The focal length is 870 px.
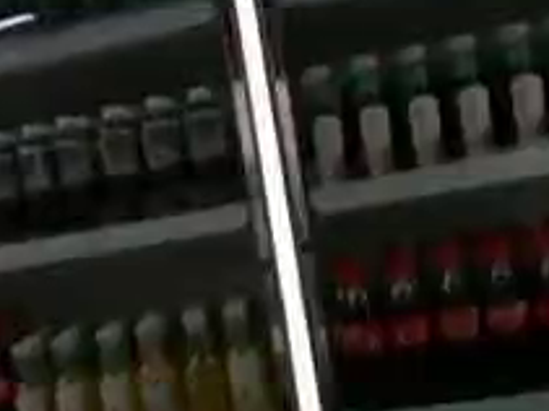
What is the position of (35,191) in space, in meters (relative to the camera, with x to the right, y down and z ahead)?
(-0.406, -0.027, 1.436)

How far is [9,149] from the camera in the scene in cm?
145.5

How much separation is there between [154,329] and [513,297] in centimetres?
54.7

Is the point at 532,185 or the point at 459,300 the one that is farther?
the point at 532,185

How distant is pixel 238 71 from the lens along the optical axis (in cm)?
128.3

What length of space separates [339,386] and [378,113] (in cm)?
42.9

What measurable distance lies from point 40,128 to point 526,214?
2.900ft

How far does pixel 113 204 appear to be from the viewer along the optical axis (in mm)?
1465

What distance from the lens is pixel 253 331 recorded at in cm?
139.5

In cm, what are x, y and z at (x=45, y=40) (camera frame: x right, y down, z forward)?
(-38.6, -28.1, 144.8)

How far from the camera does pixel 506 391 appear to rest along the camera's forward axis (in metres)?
1.346

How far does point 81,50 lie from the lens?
4.784 ft

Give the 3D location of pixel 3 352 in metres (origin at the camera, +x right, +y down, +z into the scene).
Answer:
(-0.460, 0.249, 1.413)

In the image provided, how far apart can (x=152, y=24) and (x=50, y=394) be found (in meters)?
0.638

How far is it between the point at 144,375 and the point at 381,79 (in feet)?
1.972

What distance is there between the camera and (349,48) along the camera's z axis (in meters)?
1.663

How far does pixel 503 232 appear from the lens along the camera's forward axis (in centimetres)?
148.7

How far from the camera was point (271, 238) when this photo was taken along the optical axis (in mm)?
1257

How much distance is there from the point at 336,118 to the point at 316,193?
0.414 feet

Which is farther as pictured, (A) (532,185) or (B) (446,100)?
(A) (532,185)
